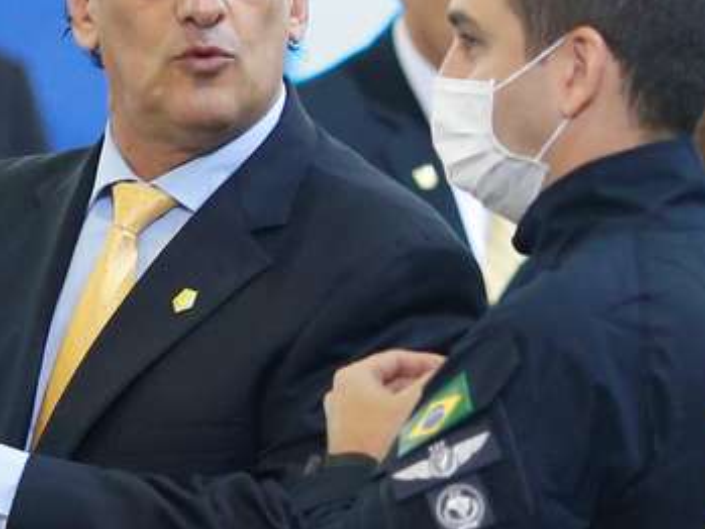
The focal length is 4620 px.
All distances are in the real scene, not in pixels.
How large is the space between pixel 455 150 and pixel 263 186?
0.28m

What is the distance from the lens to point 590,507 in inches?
176

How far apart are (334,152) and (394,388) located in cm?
77

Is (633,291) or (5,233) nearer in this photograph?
(633,291)

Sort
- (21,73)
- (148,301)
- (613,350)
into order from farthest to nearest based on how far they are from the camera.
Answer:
(21,73)
(148,301)
(613,350)

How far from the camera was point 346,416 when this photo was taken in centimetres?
483

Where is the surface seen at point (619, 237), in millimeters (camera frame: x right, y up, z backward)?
(270, 28, -4685)

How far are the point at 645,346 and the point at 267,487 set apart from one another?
688 mm

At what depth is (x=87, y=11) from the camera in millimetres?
5842

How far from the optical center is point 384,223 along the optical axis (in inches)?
208

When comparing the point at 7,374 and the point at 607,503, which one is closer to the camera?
the point at 607,503

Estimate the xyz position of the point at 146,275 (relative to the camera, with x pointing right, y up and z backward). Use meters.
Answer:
(-0.24, -0.01, -5.31)

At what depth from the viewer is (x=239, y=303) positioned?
522 cm

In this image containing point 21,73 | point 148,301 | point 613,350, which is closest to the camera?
point 613,350

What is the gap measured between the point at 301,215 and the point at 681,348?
35.7 inches

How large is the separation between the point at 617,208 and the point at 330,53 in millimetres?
6993

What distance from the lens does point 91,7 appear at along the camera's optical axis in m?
5.80

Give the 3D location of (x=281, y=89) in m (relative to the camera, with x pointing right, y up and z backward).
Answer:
(-0.09, 0.21, -5.57)

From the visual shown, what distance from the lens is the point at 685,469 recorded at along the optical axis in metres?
4.50

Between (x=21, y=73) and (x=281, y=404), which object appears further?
(x=21, y=73)

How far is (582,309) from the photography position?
14.7 ft

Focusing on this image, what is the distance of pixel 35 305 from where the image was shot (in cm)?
547

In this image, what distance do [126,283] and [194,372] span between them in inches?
11.4
